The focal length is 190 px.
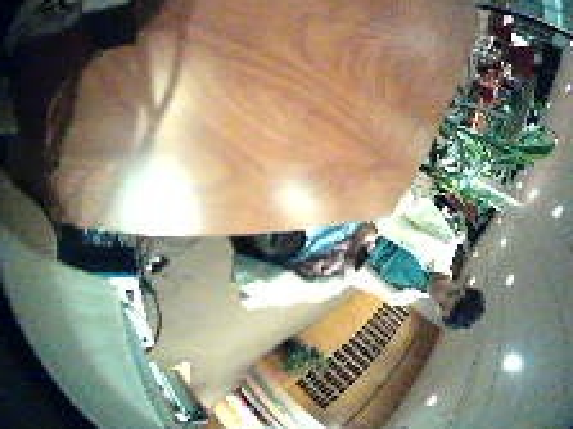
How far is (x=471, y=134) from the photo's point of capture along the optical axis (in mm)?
427

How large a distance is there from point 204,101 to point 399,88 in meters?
0.205

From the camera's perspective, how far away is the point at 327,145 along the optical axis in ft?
0.523

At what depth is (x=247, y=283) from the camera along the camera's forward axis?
535 mm

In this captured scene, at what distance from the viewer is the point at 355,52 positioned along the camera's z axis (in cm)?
10.8

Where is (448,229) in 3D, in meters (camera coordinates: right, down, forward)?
(0.702, 0.112, 0.683)

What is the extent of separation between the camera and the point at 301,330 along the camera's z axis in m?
4.180

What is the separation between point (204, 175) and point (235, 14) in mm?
93

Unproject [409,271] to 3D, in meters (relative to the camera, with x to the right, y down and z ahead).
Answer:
(0.522, 0.279, 0.750)

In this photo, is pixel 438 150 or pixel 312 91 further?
pixel 438 150

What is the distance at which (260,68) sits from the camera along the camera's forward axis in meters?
0.090

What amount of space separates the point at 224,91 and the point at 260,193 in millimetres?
81

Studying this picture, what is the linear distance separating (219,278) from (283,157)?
1525mm

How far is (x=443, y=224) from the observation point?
69.5 centimetres

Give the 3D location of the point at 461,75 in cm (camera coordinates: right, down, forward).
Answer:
(39.1, -29.7, 24.1)

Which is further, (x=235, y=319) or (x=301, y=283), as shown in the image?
(x=235, y=319)

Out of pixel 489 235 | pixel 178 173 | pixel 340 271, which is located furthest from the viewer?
pixel 489 235

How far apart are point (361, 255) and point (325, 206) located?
0.467m

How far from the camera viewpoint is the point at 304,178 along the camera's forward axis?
0.557 feet

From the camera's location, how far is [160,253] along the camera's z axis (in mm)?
1031

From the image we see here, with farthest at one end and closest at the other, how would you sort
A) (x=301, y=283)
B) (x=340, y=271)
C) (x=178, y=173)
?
1. (x=340, y=271)
2. (x=301, y=283)
3. (x=178, y=173)

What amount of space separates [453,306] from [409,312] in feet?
18.192

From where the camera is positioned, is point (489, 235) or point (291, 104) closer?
point (291, 104)
